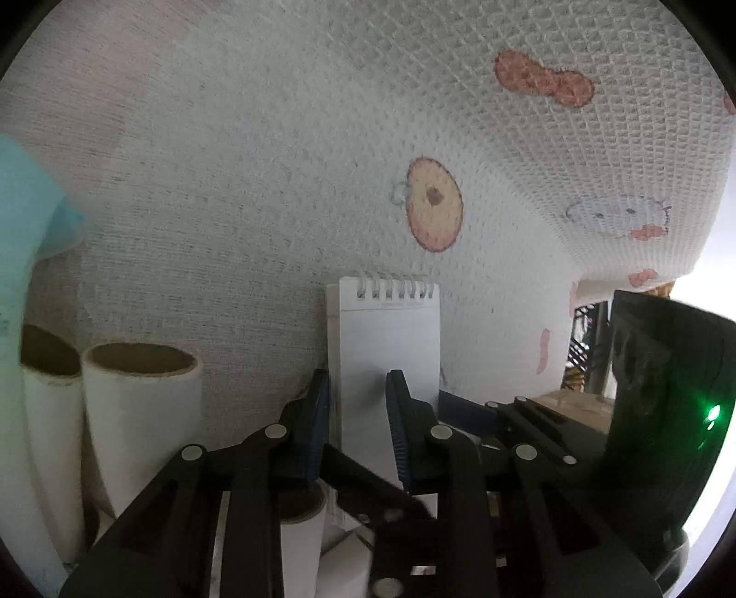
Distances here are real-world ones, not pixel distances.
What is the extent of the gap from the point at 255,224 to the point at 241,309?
35mm

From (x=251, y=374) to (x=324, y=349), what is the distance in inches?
1.38

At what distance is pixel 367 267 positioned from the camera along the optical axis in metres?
0.139

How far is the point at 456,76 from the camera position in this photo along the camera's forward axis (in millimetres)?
123

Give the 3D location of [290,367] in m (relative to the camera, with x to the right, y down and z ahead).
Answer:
(-0.033, 0.025, 0.120)

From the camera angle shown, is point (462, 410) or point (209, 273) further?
point (462, 410)

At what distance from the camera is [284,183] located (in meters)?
0.112

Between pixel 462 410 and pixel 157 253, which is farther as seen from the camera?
pixel 462 410

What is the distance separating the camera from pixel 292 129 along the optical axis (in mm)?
110

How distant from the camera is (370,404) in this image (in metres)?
0.128

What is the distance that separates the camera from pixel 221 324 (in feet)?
0.339

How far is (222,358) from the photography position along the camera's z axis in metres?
0.104

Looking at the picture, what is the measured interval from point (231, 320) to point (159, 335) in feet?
0.104

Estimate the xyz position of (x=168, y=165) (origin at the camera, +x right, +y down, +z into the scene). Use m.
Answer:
(-0.080, -0.059, 0.083)

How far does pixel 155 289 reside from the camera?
0.087 meters

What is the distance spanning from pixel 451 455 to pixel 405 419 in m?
0.024

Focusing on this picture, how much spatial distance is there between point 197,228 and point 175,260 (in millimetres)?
15

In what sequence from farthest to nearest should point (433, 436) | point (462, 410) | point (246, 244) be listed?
point (462, 410) → point (246, 244) → point (433, 436)

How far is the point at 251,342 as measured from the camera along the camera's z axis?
0.362 ft

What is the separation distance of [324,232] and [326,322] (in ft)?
0.135

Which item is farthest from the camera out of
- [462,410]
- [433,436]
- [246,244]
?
[462,410]

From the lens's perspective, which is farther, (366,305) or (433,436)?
(366,305)

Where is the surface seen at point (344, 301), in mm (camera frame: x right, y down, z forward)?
(-9, -3, 120)
